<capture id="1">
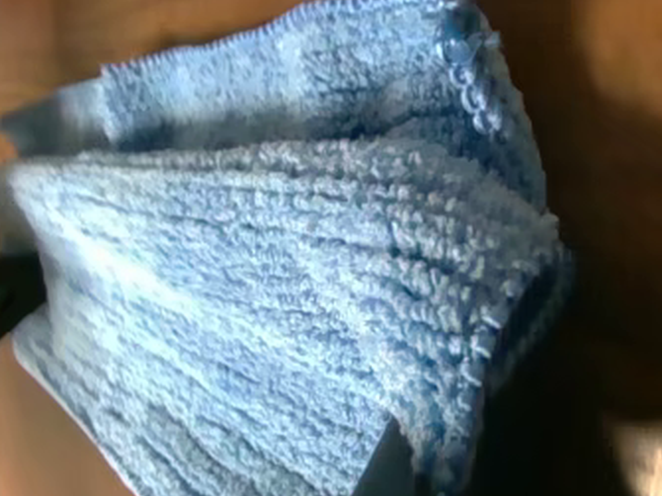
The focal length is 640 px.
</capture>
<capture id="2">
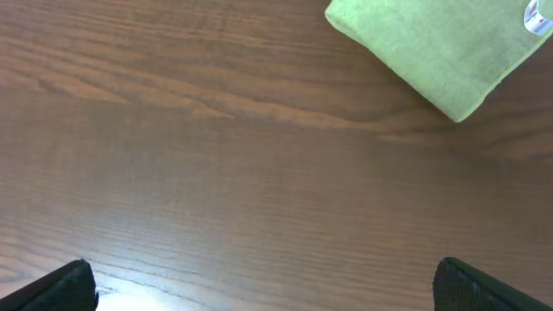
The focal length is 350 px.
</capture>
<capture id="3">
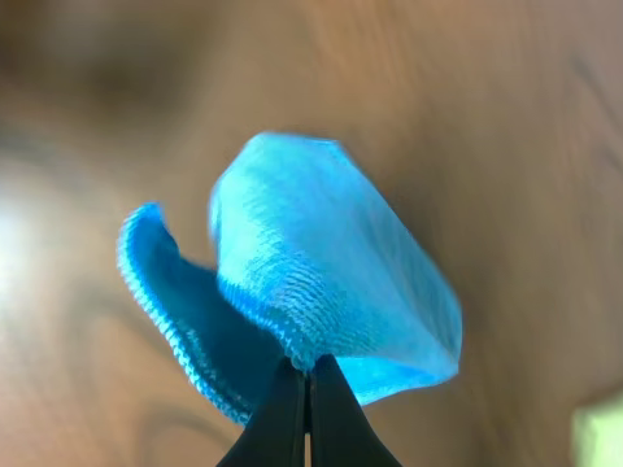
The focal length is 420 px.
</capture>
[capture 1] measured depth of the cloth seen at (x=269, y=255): 12.4 cm
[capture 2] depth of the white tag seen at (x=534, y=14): 35.5 cm
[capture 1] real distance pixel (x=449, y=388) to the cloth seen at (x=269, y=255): 5.3 cm
